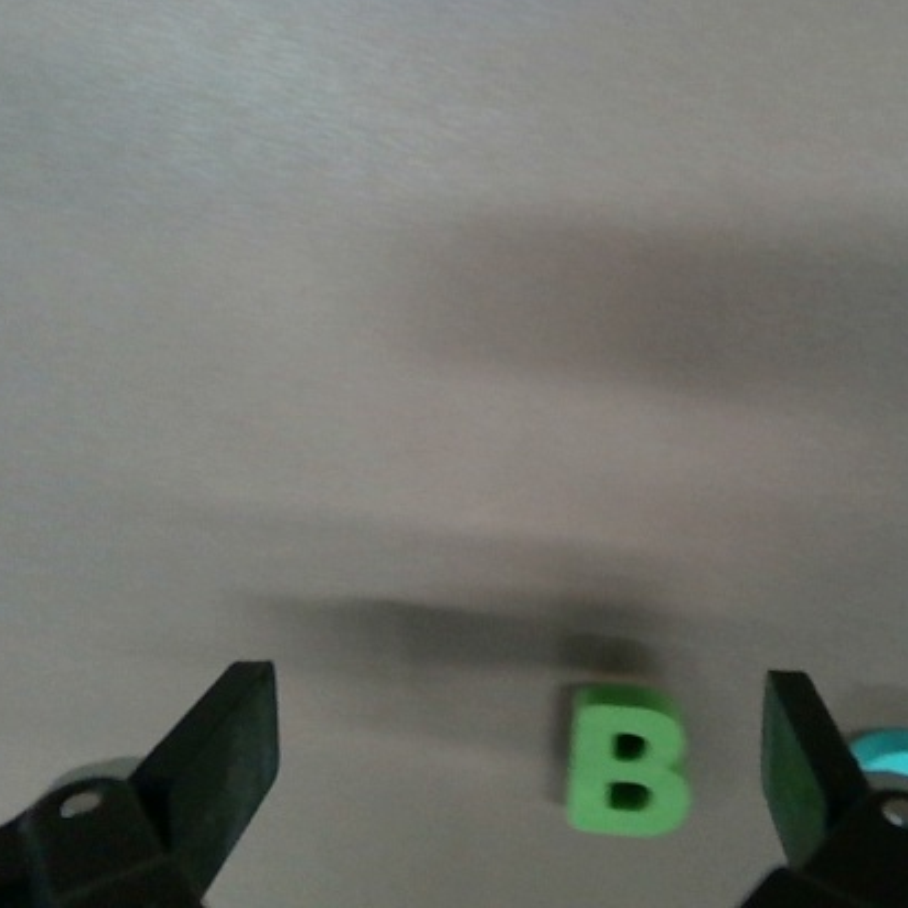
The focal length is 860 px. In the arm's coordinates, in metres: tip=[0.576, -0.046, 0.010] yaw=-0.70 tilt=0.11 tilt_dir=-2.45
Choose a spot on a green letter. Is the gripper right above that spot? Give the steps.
Green letter: pixel (627, 788)
Going straight down, the gripper lands at: (526, 673)
Gap right in the image ≈ 0.022 m
Gap up in the image ≈ -0.029 m
Image right, in the arm's axes = (cos(yaw), sin(yaw)) = (cos(-0.70), sin(-0.70)) = (0.765, -0.644)
Image up, in the arm's axes = (-sin(yaw), cos(yaw)) = (0.644, 0.765)
Move = gap right × image right + gap up × image up = 0.022 × (0.765, -0.644) + (-0.029) × (0.644, 0.765) = (-0.002, -0.036) m
Target = tip + move = (0.576, -0.046) + (-0.002, -0.036) = (0.574, -0.082) m
Distance to move = √((-0.002)² + (-0.036)²) = 0.036 m
Lined up (within 0.02 m)? 0.036 ≥ 0.02, so no
